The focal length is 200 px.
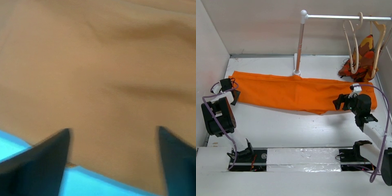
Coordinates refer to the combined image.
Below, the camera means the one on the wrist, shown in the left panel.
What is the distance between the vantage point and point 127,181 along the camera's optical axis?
0.735ft

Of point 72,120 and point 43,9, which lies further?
point 43,9

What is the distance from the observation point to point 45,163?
0.359ft

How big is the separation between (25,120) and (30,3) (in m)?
0.191

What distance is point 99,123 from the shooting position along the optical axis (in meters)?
0.255

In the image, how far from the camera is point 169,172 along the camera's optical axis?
12.5 centimetres

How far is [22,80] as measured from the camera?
30.2 centimetres

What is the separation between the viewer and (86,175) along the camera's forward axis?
0.792 ft

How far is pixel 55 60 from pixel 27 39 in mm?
61

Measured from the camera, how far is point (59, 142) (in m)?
0.134

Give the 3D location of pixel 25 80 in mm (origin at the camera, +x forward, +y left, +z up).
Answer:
(301, 101, 24)

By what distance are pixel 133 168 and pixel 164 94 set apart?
0.095 meters

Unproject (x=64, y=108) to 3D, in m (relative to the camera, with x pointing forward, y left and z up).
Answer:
(0.272, 0.043, -0.015)

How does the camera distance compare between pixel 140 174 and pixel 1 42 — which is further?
pixel 1 42

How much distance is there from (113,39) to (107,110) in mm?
103

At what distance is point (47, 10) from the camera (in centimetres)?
34.6

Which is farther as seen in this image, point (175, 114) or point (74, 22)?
point (74, 22)
